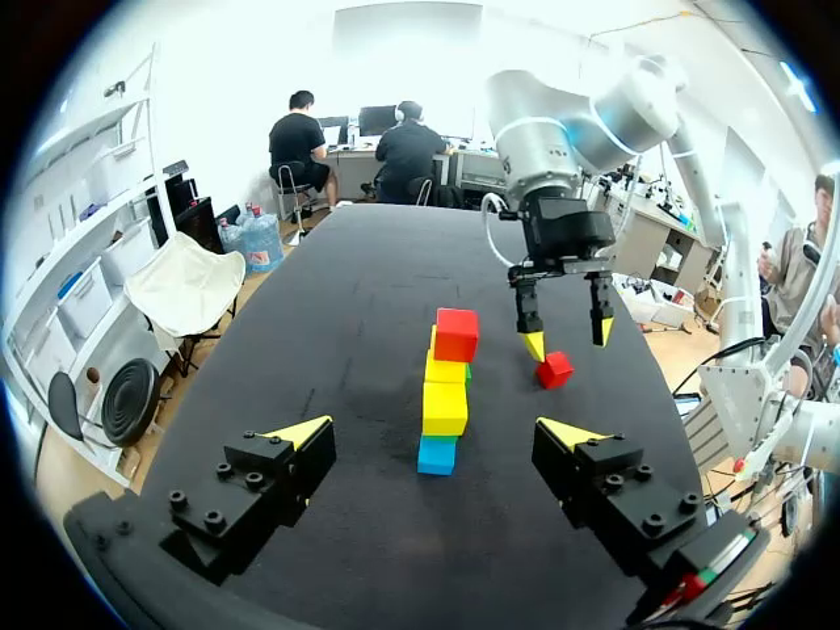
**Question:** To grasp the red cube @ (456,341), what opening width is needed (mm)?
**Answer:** 30 mm

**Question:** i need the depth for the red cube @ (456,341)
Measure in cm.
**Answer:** 20.1 cm

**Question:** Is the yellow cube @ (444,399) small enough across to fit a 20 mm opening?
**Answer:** no

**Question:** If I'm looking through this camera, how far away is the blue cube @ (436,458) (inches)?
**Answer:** 8.3 in

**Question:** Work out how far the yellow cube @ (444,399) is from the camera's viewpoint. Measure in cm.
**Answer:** 19.0 cm

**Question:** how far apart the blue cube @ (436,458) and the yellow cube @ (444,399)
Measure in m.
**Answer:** 0.063 m

